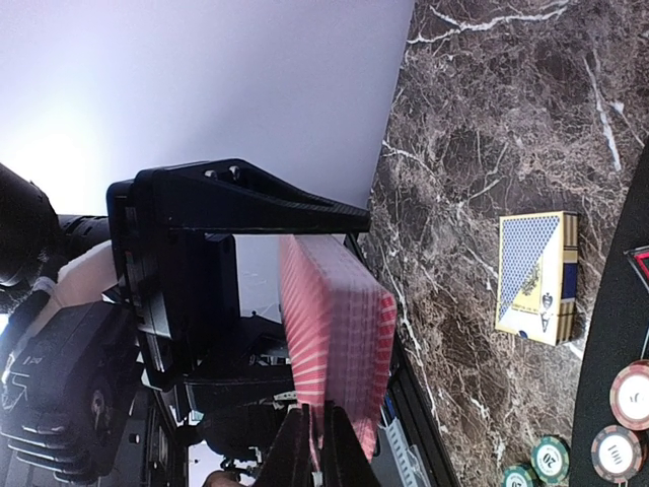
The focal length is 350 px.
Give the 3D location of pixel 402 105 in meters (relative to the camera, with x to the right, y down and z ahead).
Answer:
(0.122, -0.196, 0.453)

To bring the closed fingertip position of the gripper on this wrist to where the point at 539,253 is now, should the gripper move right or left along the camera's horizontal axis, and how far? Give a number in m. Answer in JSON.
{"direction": "right", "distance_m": 0.156}

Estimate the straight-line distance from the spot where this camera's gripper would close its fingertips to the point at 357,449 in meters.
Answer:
0.028

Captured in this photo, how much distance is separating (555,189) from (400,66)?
32.9 centimetres

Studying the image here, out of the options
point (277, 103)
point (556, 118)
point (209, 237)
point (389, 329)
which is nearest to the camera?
point (389, 329)

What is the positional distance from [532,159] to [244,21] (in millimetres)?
410

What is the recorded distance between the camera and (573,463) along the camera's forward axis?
0.535 feet

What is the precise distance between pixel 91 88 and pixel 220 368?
498 mm

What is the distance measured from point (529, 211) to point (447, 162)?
0.134 m

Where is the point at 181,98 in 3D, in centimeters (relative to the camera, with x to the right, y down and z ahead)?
(-20.0, -21.7, 46.2)

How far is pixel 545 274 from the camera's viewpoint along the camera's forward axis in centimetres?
20.1

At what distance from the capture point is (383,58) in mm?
480

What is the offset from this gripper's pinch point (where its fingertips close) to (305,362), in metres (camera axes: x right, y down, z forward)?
(-0.003, -0.015, 0.010)

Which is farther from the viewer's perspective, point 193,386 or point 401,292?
point 401,292

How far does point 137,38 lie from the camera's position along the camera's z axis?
39.6 cm

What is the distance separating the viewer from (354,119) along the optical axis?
0.530 m

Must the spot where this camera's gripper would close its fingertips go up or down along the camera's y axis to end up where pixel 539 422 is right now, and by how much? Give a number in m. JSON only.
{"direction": "down", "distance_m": 0.086}

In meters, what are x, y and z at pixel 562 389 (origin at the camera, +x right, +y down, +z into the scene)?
(0.178, 0.104, 0.192)

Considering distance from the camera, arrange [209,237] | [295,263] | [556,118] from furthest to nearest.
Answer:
[556,118]
[209,237]
[295,263]

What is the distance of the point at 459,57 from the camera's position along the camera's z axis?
314 mm

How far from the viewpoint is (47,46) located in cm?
35.8

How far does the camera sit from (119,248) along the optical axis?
126 millimetres

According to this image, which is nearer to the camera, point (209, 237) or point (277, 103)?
point (209, 237)

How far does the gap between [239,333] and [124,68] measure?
0.457m

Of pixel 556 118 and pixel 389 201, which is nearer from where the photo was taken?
pixel 556 118

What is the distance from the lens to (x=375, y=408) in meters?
0.087

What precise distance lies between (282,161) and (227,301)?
1.325ft
